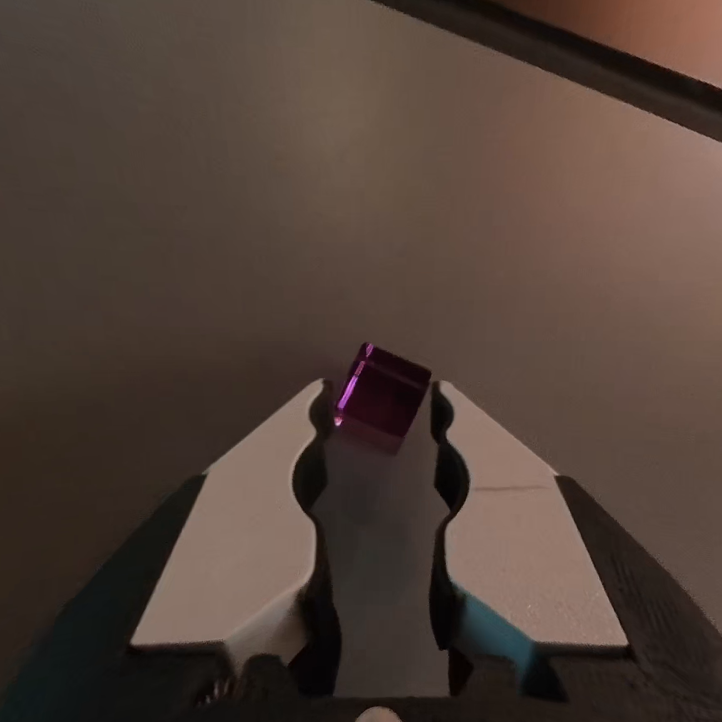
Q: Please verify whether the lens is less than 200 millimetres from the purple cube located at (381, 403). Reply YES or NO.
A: YES.
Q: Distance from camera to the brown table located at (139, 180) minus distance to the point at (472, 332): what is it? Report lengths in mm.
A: 30 millimetres.
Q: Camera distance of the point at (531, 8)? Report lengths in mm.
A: 249 millimetres.
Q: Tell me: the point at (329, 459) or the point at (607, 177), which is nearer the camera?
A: The point at (329, 459).
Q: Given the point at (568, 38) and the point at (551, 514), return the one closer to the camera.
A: The point at (551, 514).
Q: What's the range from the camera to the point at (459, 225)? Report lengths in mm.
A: 193 millimetres.
